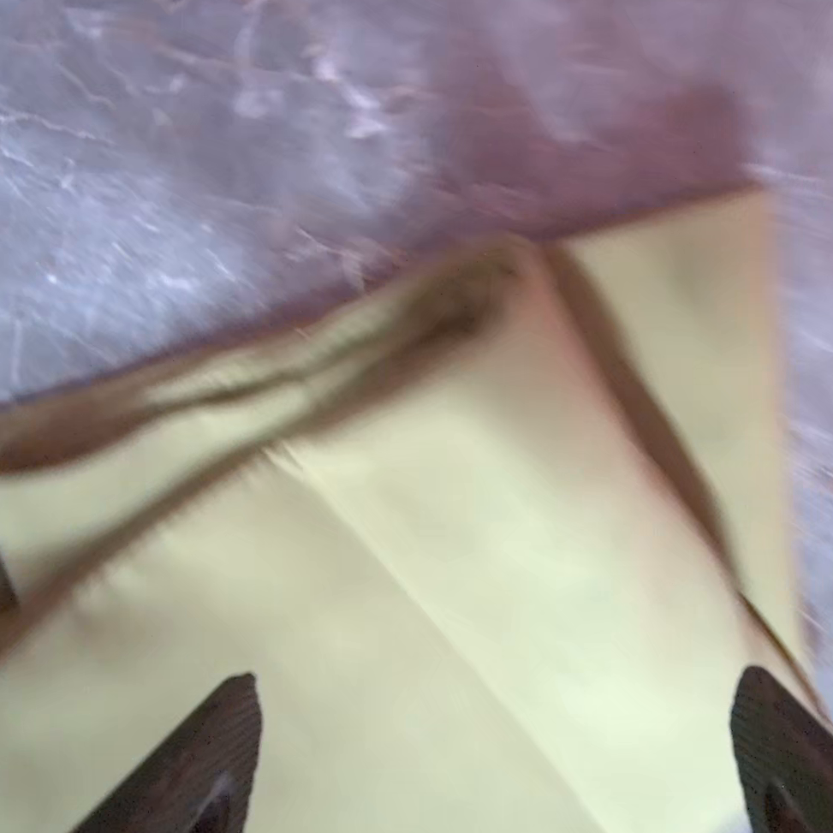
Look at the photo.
Relative to the gripper, the cloth @ column 550, row 568 is on the right.
